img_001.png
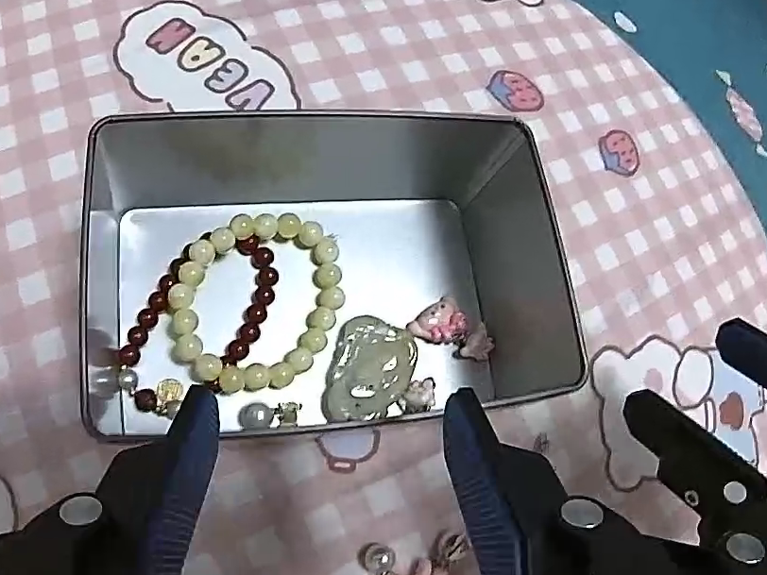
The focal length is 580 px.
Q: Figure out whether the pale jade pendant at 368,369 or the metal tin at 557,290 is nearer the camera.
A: metal tin
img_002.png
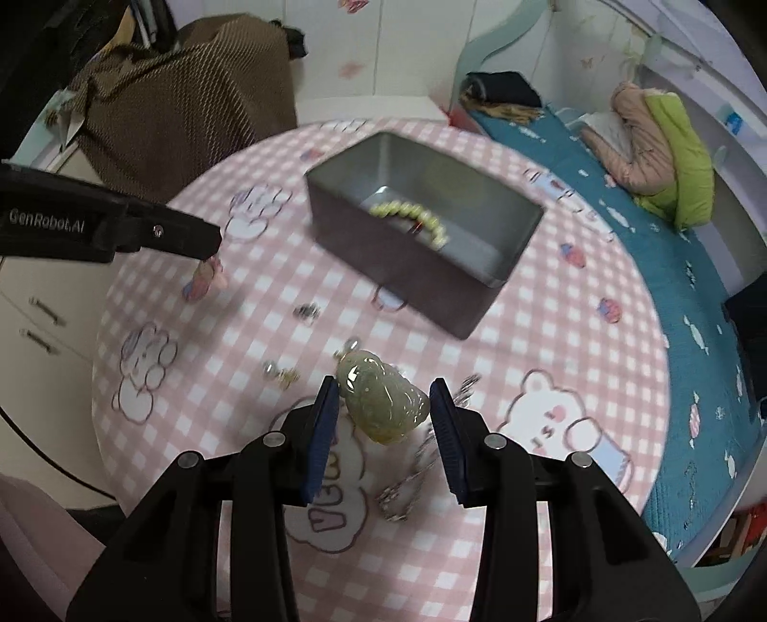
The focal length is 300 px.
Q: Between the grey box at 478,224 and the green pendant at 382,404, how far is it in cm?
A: 17.5
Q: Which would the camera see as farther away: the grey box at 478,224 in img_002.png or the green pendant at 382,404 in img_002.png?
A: grey box
